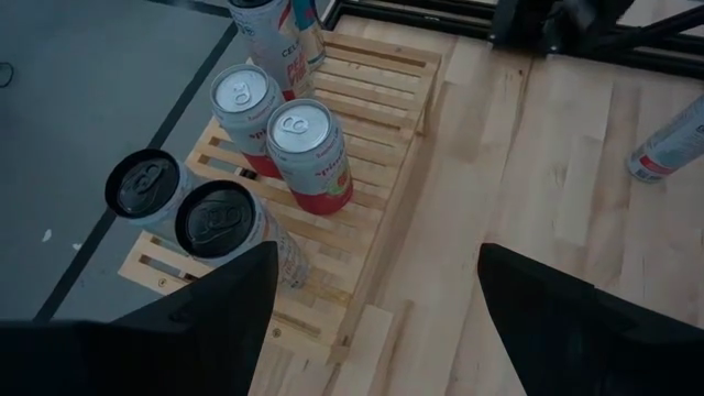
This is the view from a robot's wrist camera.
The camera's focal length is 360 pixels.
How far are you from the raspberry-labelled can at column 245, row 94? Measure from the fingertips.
0.256 m
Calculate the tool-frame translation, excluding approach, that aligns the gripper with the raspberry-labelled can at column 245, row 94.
left by 0.107 m, up by 0.037 m
